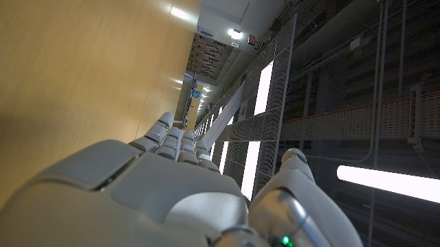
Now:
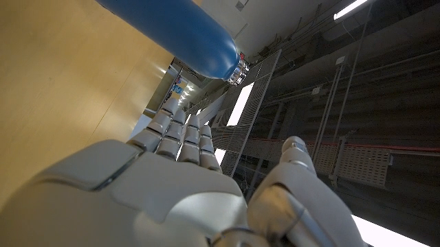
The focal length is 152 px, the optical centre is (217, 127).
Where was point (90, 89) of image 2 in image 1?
[104, 109]
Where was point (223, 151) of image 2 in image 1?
[258, 143]
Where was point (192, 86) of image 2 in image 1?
[208, 87]
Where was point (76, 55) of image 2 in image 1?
[45, 38]
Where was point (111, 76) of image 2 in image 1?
[130, 86]
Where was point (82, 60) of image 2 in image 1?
[66, 53]
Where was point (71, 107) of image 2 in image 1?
[79, 146]
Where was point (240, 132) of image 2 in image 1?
[272, 117]
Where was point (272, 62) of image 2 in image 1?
[289, 31]
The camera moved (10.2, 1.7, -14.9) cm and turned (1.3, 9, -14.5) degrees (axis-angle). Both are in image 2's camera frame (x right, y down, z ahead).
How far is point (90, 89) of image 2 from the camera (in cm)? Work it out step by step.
Same point in image 1: (104, 109)
Lens distortion: small
Without the rotation = (104, 109) rotated by (-1.3, -9, 14.5) degrees = (72, 75)
Disparity in x = 72 − 90 = -18 px
Pixels from centre = 72 − 217 = -145 px
Depth = (focal length × move right − pixels from centre × move ahead) ÷ disparity = (152 × 10.2 − (-145) × (-14.9)) ÷ (-18) = (1550.4 − 2160.5) ÷ (-18) = -610.1 ÷ (-18) = 33.9 cm
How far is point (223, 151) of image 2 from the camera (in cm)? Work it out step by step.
Same point in image 1: (258, 143)
Lens distortion: small
Without the rotation = (258, 143) rotated by (-1.3, -9, 14.5) degrees = (228, 153)
Disparity in x = 228 − 223 = 5 px, too small to triangulate
Depth ≈ 380.4 cm
